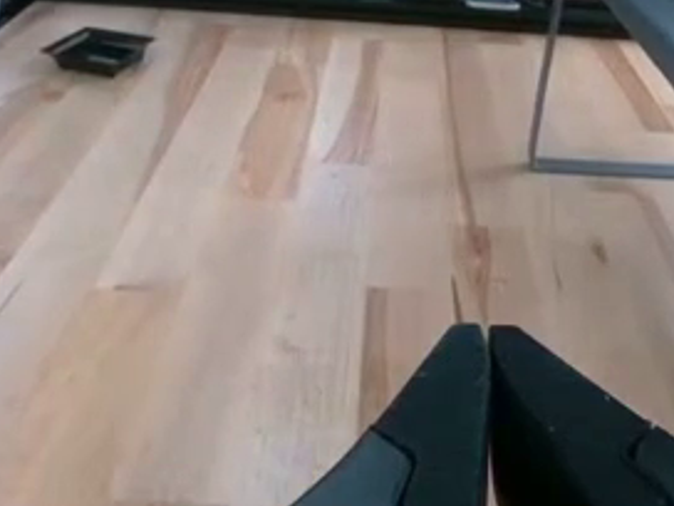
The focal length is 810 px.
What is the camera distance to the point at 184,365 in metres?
0.355

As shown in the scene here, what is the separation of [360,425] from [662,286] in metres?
0.188

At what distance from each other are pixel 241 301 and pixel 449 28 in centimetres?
44.7

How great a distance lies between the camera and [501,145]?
21.33 inches

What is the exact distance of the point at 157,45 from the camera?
0.677 m

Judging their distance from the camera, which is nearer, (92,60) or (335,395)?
(335,395)

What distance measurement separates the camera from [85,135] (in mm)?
534

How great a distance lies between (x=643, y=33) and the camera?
0.986 ft

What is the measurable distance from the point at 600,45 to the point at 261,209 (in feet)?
1.379

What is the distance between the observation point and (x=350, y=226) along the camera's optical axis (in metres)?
0.450

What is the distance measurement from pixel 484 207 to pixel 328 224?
95 millimetres

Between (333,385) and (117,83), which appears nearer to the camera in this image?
(333,385)

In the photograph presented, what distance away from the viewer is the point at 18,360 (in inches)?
14.01

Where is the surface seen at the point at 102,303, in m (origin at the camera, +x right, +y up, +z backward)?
(-0.108, -0.024, -0.389)

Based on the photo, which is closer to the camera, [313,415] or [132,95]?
[313,415]

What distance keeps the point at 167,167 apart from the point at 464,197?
182 mm

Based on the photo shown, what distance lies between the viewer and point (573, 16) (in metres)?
0.738

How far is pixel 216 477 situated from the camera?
30.3 cm

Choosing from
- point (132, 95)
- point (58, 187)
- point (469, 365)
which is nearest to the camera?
point (469, 365)

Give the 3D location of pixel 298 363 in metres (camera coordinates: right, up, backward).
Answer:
(-0.016, -0.048, -0.357)

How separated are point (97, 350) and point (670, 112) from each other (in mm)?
455

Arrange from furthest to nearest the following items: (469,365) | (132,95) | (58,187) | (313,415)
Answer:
1. (132,95)
2. (58,187)
3. (313,415)
4. (469,365)

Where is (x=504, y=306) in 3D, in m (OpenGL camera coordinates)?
(0.083, -0.026, -0.391)
